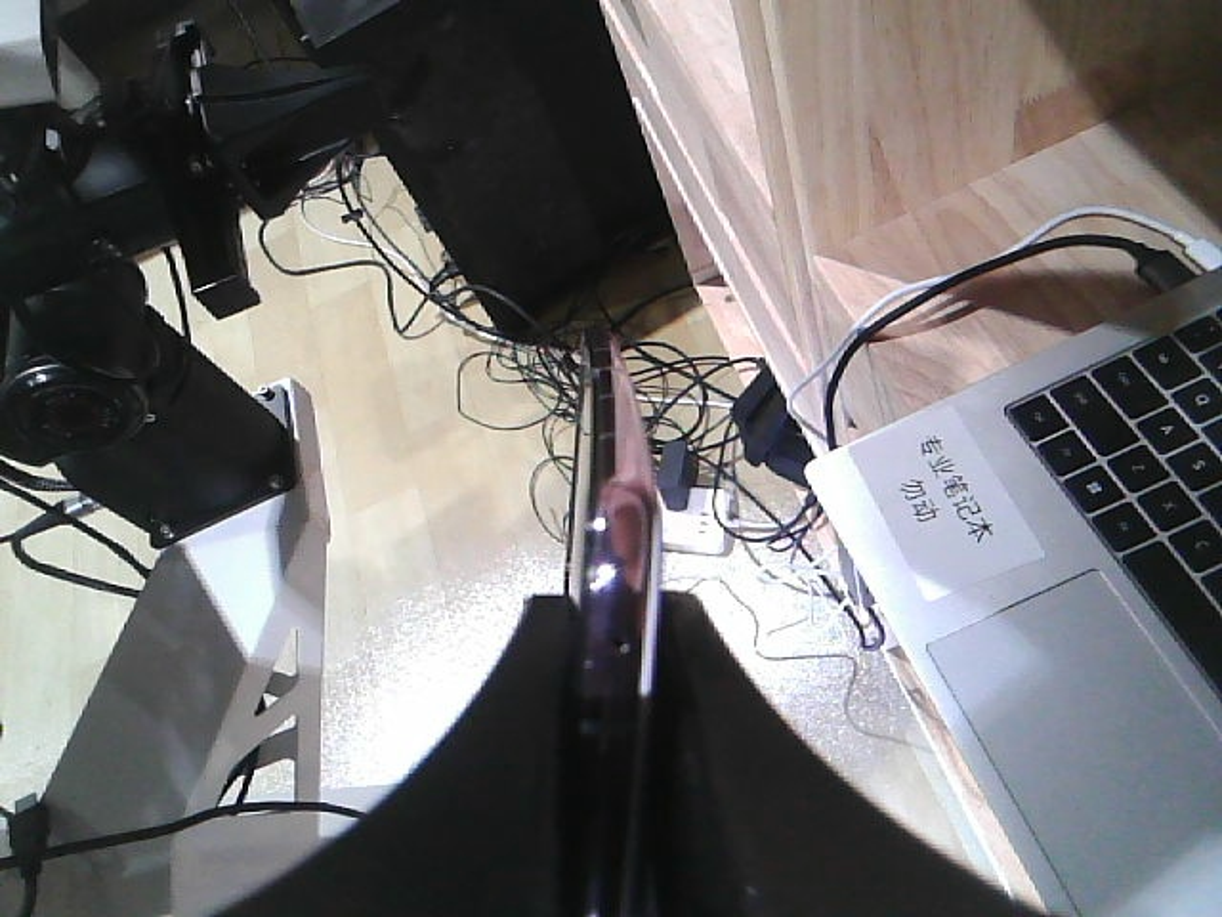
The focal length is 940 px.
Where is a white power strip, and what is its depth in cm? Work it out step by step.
Position in the image: (694, 530)
Edge pixels: (699, 488), (699, 553)
Size in pixels = 553 - 488 = 65 px
True size ~ 9.1 cm
Distance = focal length * true size / size in pixels = 940 * 9.1 / 65 = 131.6 cm
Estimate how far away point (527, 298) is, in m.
1.539
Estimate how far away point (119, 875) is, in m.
0.456
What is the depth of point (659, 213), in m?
1.545
